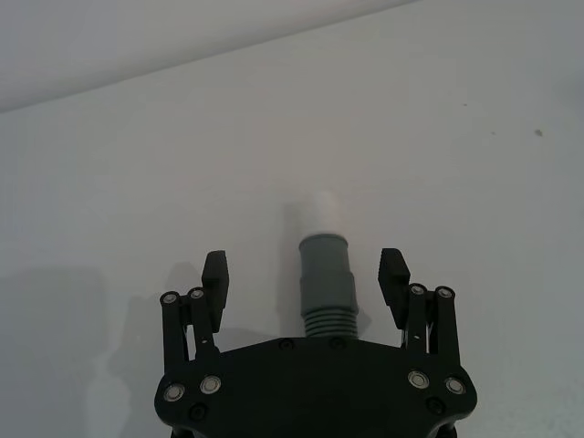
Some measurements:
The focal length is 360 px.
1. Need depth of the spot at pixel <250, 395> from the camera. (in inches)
around 4 inches
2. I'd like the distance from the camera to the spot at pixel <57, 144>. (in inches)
around 11 inches
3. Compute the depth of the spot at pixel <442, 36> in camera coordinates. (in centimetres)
around 33 centimetres
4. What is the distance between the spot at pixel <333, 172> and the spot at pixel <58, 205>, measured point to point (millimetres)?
around 192 millimetres
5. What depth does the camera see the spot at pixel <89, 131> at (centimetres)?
around 28 centimetres
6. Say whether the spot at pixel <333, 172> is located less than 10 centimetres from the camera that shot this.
no
